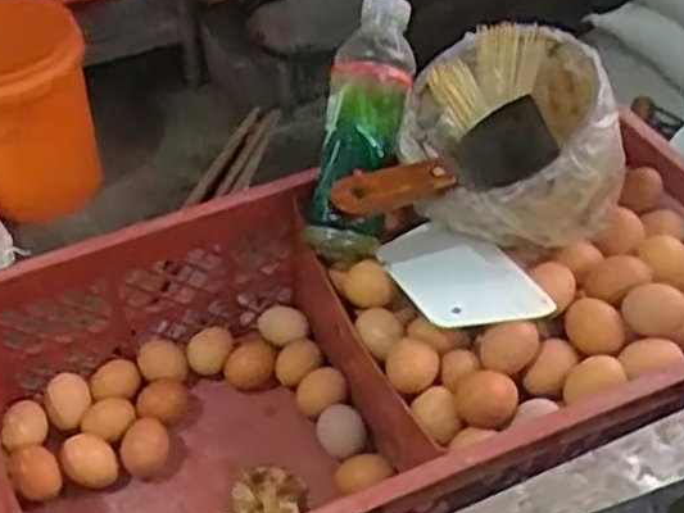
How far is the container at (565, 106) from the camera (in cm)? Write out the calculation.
Edge pixels: (399, 138), (623, 138)
Physical span: about 18.4 cm
Span in pixels = 623 - 399 = 224 px
Focal length: about 910 px
Distance = focal length * physical span / span in pixels = 910 * 18.4 / 224 = 74.8 cm
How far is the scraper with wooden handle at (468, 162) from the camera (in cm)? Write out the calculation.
Edge pixels: (344, 215), (547, 123)
Physical span: about 18.1 cm
Span in pixels = sqrt((547 - 344)^2 + (215 - 123)^2) = 223 px
Distance = focal length * physical span / span in pixels = 910 * 18.1 / 223 = 73.9 cm
